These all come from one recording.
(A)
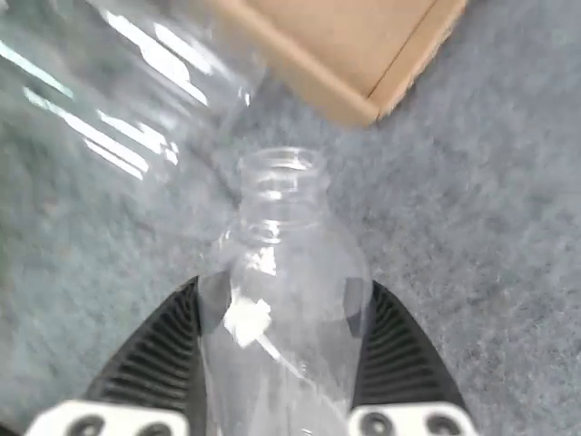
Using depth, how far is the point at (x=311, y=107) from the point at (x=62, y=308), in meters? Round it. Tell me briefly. Just about 0.17 m.
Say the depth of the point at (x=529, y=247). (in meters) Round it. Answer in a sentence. It's roughly 0.24 m from the lens.
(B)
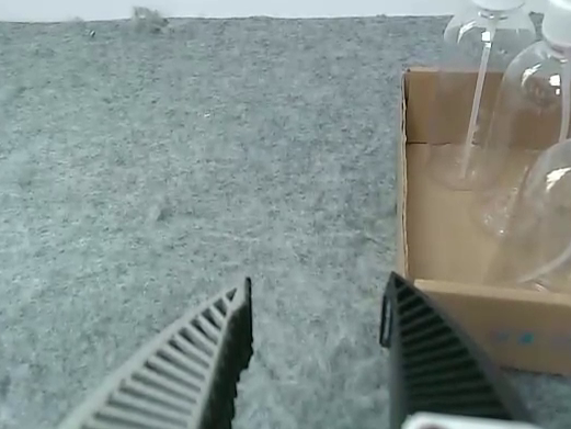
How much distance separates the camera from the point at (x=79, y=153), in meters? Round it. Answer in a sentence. It's roughly 0.38 m from the lens.
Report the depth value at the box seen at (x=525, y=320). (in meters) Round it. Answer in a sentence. The depth is 0.22 m.
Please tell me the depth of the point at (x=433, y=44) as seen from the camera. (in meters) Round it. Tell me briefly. Roughly 0.44 m from the viewpoint.
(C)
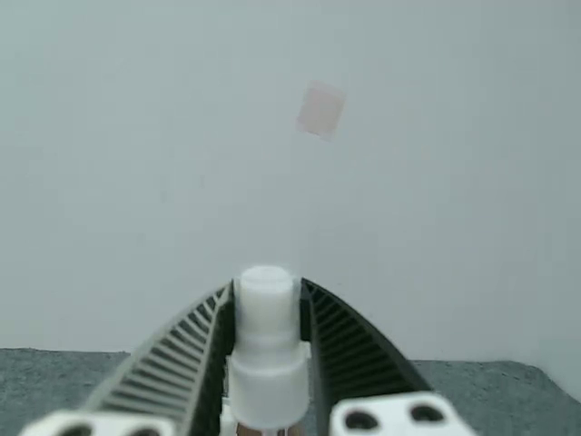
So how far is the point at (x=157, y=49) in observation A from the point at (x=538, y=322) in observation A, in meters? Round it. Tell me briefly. Roughly 0.27 m in a straight line.
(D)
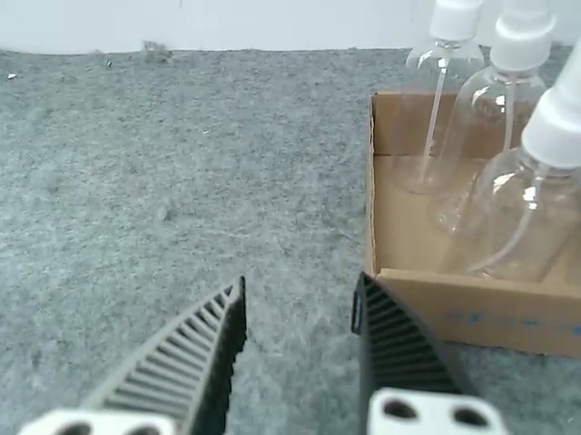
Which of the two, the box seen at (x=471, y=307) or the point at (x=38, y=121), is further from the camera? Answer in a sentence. The point at (x=38, y=121) is deeper.
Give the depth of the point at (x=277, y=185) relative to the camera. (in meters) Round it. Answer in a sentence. The depth is 0.34 m.
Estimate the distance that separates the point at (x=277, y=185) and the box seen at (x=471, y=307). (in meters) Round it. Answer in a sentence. That's roughly 0.18 m.
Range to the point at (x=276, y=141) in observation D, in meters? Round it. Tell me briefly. About 0.38 m from the camera.
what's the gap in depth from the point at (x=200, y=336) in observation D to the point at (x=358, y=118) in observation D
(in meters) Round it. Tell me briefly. Roughly 0.29 m farther from the camera.
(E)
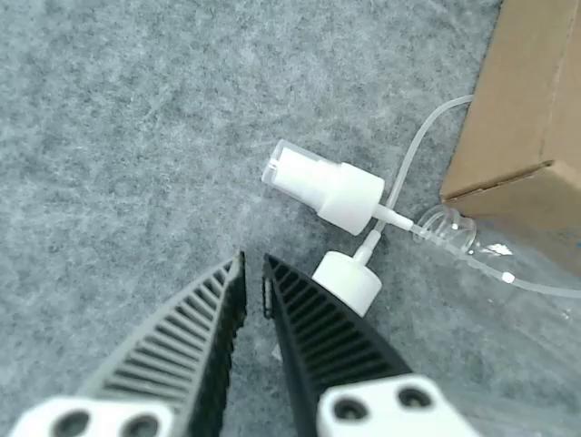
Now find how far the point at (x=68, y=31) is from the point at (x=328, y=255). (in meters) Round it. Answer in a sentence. It's about 0.13 m.
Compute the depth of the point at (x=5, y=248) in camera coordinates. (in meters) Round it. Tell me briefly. Somewhere near 0.14 m.
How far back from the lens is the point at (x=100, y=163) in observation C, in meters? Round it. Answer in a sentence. It's 0.53 m away.
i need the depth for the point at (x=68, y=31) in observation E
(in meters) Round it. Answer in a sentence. I'd say 0.15 m.
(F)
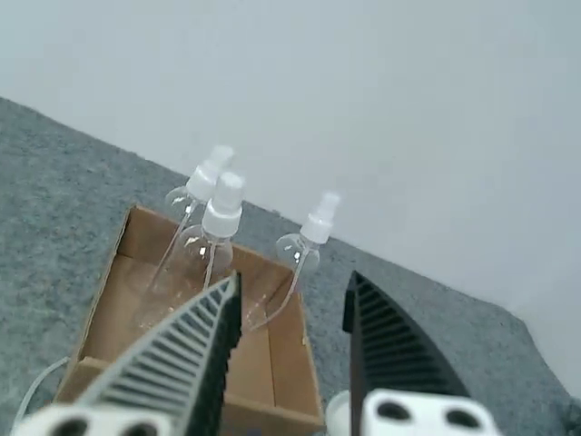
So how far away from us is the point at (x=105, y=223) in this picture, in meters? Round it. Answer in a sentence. It's 0.44 m away.
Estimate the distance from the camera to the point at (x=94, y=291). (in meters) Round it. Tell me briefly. 0.36 m from the camera.
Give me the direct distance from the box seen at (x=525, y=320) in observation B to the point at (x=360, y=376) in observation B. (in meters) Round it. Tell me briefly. Estimated: 0.08 m.
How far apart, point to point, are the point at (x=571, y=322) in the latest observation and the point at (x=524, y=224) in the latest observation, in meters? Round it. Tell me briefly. About 0.20 m apart.
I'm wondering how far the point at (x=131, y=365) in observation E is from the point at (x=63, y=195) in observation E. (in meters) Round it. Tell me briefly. ~0.08 m
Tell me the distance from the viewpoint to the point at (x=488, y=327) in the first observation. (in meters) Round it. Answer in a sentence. I'd estimate 0.25 m.
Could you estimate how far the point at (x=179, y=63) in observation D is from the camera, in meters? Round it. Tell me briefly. 0.47 m, roughly.
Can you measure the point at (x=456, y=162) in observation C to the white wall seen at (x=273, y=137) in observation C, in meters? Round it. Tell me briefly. Close to 0.28 m.
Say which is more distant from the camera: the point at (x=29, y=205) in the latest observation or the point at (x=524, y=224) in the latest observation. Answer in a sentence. That's the point at (x=524, y=224) in the latest observation.
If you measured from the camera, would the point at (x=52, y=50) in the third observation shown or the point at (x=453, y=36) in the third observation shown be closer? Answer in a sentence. It looks like the point at (x=52, y=50) in the third observation shown is nearer.
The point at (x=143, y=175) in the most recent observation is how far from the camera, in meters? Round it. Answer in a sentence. I'd estimate 0.54 m.
